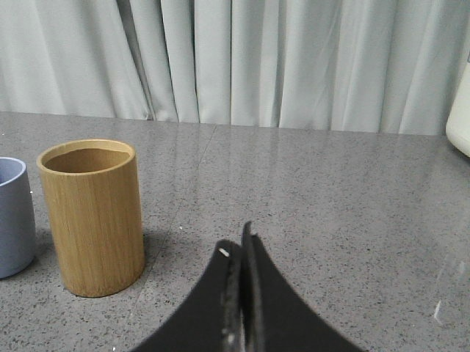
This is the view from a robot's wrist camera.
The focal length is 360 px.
1. Determine the length of the bamboo cup at pixel x=89, y=175. Give it in cm. Tell me briefly.
The longest side of the bamboo cup at pixel x=89, y=175 is approximately 14.9cm.
2. The bamboo cup at pixel x=89, y=175 — depth in cm? Tell me briefly.
Relative to the camera, the bamboo cup at pixel x=89, y=175 sits at a depth of 29.2cm.
